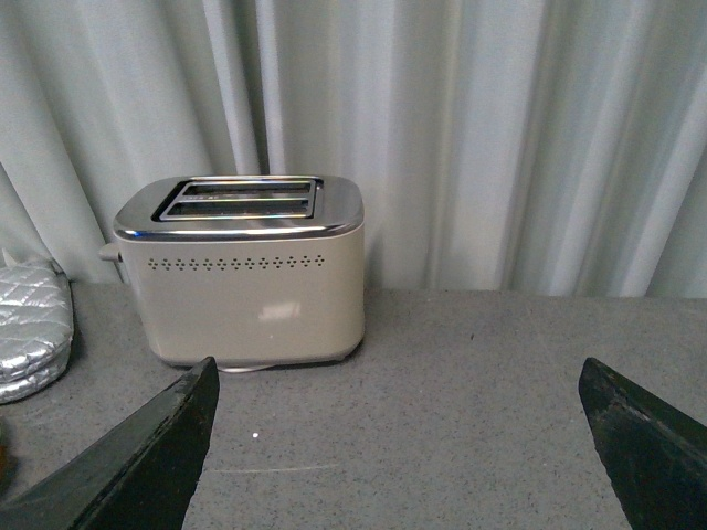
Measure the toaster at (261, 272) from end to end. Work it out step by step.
Physical span: about 23.5 cm
Endpoints: (127, 275), (363, 271)
Span in the image = sqrt((363 - 127)^2 + (275 - 271)^2) = 236 px
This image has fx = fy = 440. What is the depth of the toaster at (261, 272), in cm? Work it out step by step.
Distance from the camera = focal length * physical span / span in the image = 440 * 23.5 / 236 = 43.8 cm
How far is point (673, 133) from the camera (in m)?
0.529
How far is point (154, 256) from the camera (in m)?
0.413
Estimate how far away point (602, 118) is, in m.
0.513
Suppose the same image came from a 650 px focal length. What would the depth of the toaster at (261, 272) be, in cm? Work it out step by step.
Distance from the camera = focal length * physical span / span in the image = 650 * 23.5 / 236 = 64.7 cm
